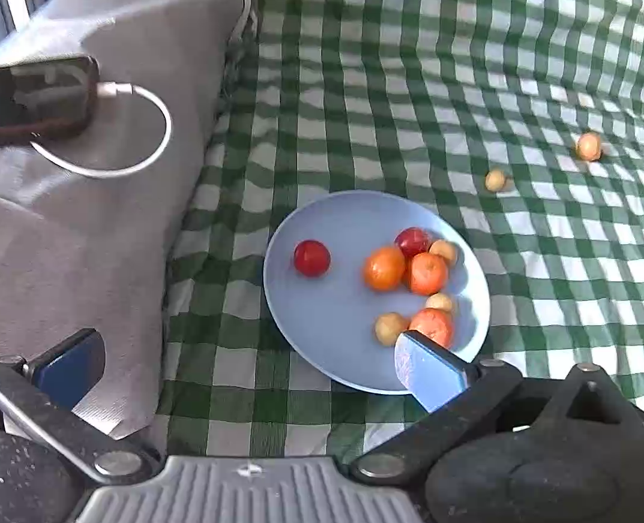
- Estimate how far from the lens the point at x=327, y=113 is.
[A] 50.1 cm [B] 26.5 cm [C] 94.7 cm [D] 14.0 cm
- [A]
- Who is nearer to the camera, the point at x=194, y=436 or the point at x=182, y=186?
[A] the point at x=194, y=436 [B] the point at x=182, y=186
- [A]
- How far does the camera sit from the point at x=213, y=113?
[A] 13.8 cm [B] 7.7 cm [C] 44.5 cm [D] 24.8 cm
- [C]
